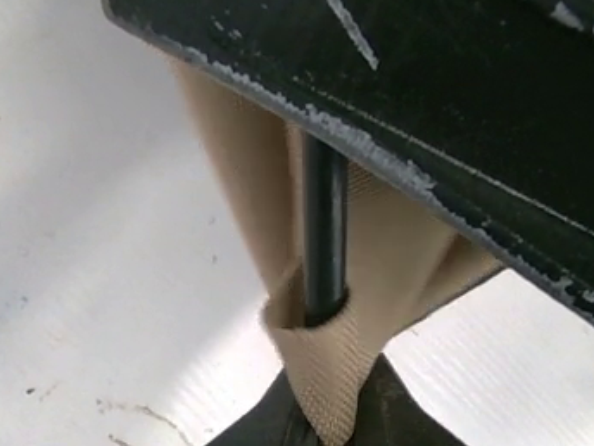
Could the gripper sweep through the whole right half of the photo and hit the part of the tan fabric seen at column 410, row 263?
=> Yes
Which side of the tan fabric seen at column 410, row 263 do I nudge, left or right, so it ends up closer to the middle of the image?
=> Right
